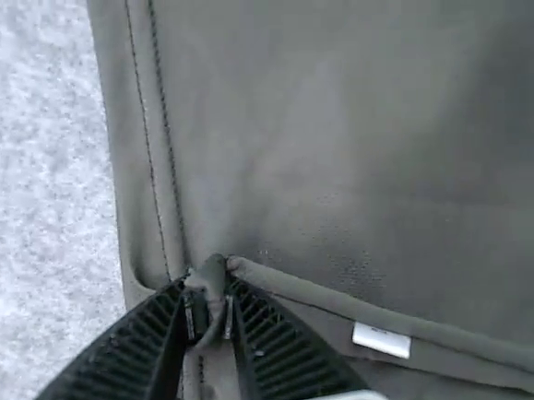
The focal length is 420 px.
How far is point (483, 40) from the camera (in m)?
0.123
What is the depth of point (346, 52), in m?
0.126
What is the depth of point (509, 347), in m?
0.128
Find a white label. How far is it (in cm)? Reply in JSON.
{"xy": [382, 340], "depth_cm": 12.9}
